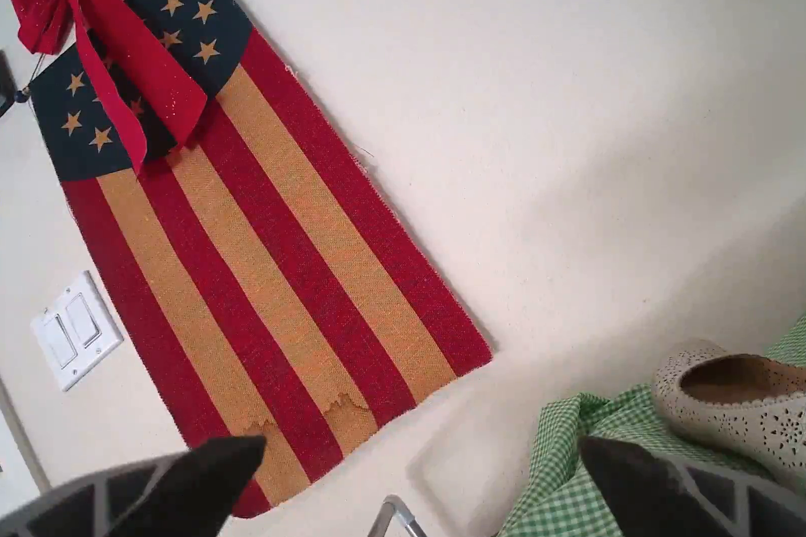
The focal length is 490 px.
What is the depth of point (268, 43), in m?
0.584
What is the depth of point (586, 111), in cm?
53.0
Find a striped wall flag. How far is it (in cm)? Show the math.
Pixel: (284, 313)
Edges: (118, 312), (346, 148)
Apparent size = √((346 - 118)² + (312 - 148)²) = 281 px
Real size ≈ 33.6 cm
Depth = focal length × real size / apparent size = 490 × 33.6 / 281 = 58.6 cm
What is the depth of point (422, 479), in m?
0.515
